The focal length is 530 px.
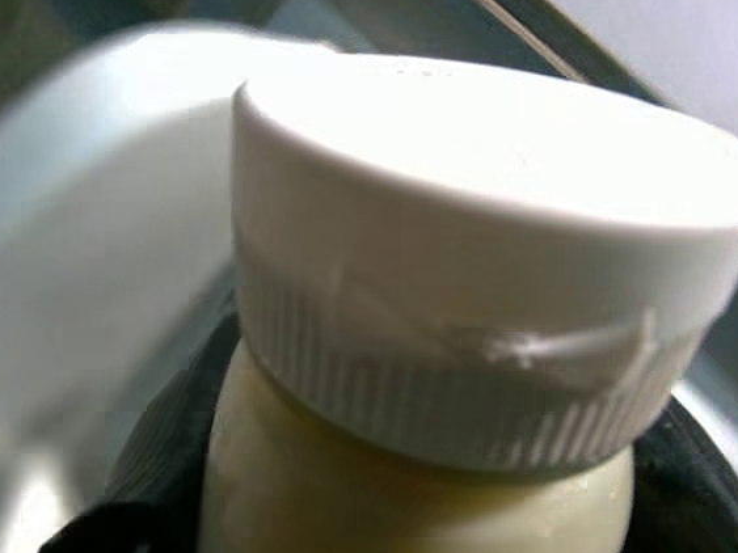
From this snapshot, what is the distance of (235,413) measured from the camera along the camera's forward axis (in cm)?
6.3

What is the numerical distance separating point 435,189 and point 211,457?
0.134 ft

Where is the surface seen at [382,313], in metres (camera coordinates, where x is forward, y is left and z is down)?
(0.062, -0.002, 0.004)

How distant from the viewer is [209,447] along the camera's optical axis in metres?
0.06

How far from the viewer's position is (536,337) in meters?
0.06

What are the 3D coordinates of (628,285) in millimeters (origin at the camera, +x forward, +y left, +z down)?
(71, -35, 1)

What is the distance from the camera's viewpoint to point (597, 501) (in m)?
0.06

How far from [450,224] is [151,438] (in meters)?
0.04

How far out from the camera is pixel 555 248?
61 millimetres

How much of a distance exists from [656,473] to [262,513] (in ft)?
0.15

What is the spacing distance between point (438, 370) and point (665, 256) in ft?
0.16

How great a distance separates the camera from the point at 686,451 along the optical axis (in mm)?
64

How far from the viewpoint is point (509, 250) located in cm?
6.0

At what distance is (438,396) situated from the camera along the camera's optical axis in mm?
61
